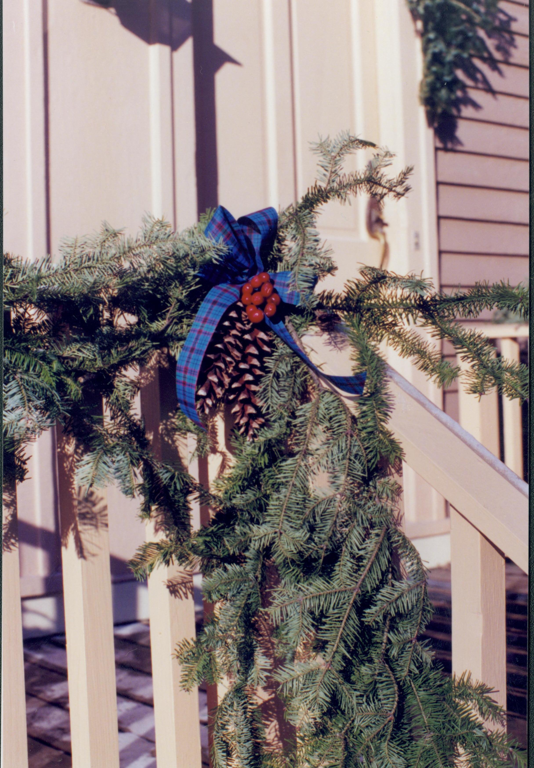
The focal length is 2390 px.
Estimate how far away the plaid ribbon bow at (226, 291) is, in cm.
232.1
